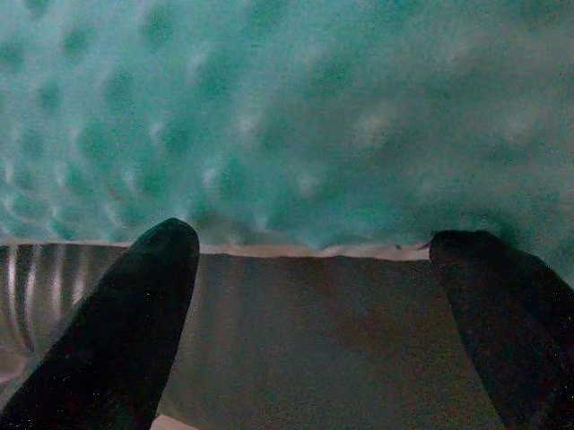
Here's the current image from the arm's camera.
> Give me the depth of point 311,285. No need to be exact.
Roughly 161 millimeters
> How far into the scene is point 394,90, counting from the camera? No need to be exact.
Roughly 70 millimeters
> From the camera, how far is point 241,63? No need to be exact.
Roughly 75 millimeters
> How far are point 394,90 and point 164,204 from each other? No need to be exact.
Roughly 69 millimeters
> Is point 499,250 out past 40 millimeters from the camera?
Yes
